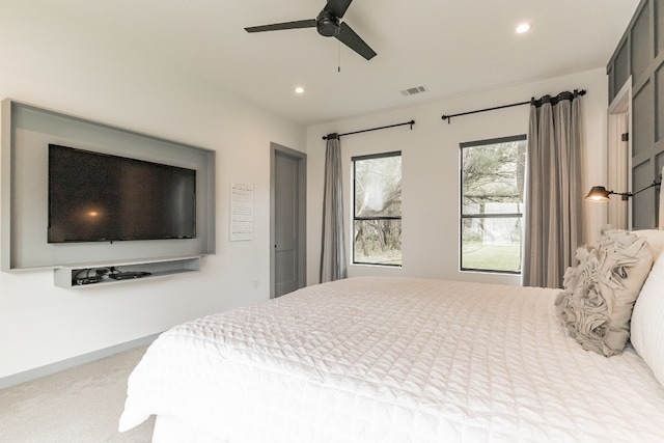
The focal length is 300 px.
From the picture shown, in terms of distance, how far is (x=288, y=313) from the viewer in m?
1.50

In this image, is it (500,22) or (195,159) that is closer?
(500,22)

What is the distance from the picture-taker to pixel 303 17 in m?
2.48

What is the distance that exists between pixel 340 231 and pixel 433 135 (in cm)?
188

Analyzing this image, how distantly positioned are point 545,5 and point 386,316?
265cm

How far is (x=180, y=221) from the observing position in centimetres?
329

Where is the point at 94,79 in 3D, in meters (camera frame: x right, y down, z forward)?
(-2.06, -1.24, 2.65)

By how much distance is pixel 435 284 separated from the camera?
233 cm

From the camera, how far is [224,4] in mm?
2309

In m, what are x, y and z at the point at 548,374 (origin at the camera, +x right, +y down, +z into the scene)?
(0.62, 0.44, 0.87)

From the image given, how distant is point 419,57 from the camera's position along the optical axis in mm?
3037

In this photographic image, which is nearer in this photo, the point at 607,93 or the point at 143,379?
the point at 143,379

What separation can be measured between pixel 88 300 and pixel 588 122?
16.9ft

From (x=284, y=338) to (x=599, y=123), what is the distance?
3.89 meters

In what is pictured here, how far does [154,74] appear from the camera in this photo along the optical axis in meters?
3.07

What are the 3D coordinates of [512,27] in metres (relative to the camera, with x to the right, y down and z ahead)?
(1.52, -1.64, 2.57)

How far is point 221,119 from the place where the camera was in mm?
3729

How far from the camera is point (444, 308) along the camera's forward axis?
1569 millimetres

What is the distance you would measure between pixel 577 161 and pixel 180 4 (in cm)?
395

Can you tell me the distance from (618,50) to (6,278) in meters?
5.41

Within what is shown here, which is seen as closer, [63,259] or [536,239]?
[63,259]

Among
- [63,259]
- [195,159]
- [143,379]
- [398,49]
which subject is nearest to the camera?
[143,379]

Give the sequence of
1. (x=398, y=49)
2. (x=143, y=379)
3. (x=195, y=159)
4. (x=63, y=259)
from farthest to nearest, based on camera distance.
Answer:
(x=195, y=159), (x=398, y=49), (x=63, y=259), (x=143, y=379)
